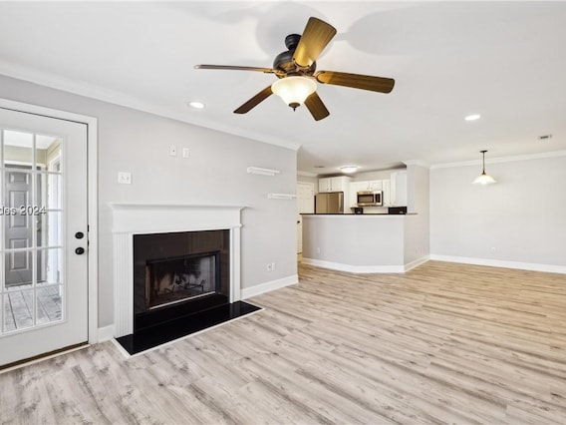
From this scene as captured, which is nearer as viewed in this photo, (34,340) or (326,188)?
(34,340)

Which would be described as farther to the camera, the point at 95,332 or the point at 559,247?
the point at 559,247

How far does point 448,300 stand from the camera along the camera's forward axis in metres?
3.73

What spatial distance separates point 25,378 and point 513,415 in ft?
11.0

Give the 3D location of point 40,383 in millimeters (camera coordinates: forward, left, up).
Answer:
(2001, 1759, -1241)

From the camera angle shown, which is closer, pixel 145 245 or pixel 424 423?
pixel 424 423

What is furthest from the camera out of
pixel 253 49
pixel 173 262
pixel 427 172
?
pixel 427 172

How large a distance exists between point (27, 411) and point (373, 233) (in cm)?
515

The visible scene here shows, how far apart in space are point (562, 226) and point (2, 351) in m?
8.21

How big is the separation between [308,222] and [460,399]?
4715 mm

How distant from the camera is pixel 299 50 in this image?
1.49 metres

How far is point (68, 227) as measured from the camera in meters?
2.48

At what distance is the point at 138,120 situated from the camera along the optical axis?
2.90 meters

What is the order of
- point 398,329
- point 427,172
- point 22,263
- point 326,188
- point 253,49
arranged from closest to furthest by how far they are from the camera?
point 253,49, point 22,263, point 398,329, point 427,172, point 326,188

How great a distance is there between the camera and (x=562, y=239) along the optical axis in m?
5.17

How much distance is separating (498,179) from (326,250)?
159 inches

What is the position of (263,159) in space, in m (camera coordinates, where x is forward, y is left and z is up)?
(4.17, 0.29, 0.82)

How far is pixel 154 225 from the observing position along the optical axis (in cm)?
299

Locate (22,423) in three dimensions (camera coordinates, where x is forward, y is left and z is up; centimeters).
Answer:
(164, 155, -125)

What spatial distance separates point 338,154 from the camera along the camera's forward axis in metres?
5.32

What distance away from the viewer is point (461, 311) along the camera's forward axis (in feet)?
10.9

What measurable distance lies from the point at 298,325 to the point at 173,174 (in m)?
2.22

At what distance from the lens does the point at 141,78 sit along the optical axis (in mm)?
2387
